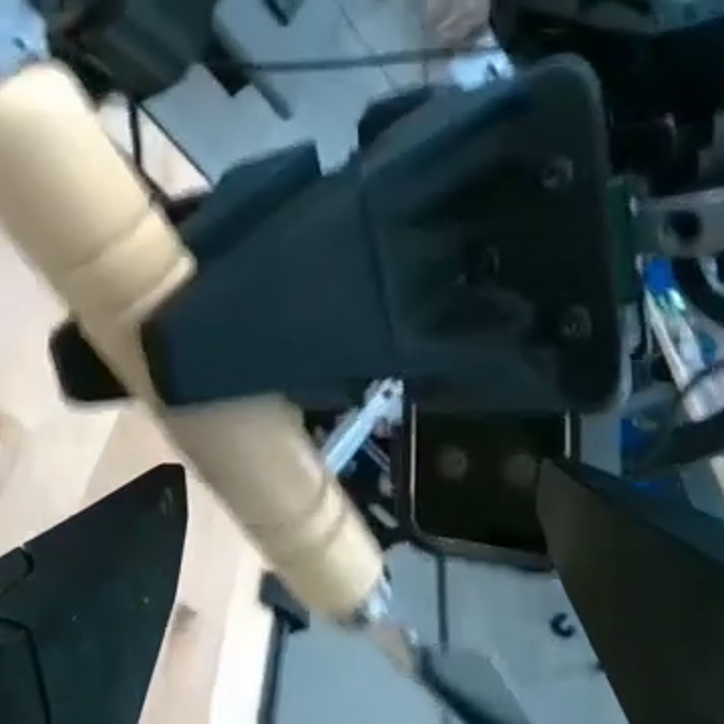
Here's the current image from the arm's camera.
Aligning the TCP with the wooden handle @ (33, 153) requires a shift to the left.
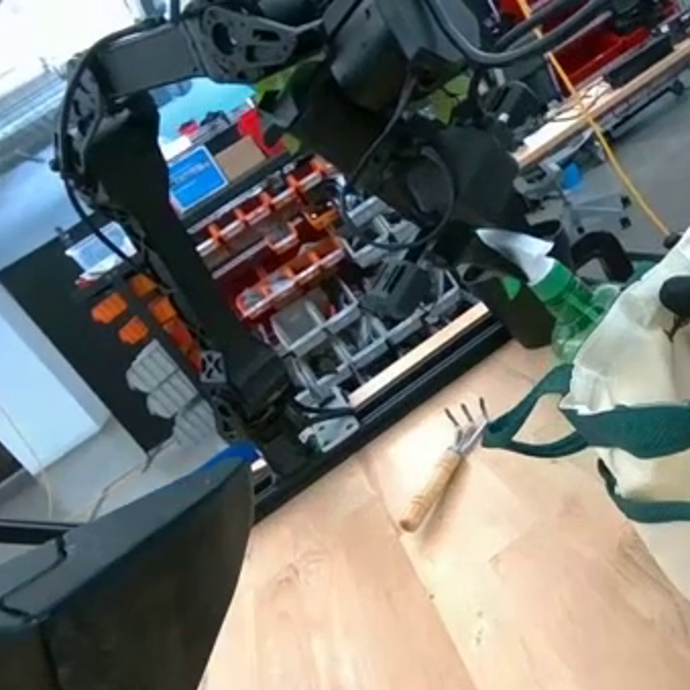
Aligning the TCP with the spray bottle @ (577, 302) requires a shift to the right.
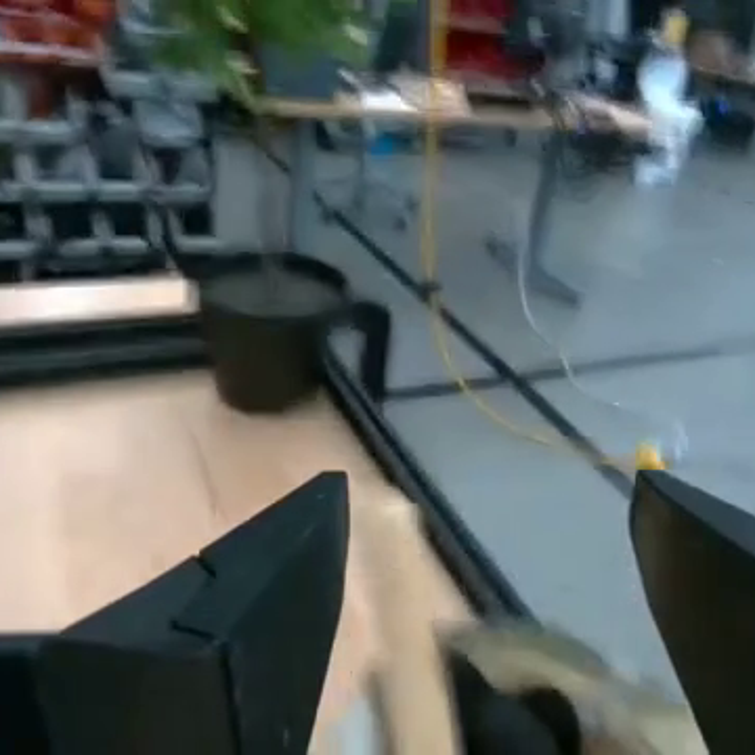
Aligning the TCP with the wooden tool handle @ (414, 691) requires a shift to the left.
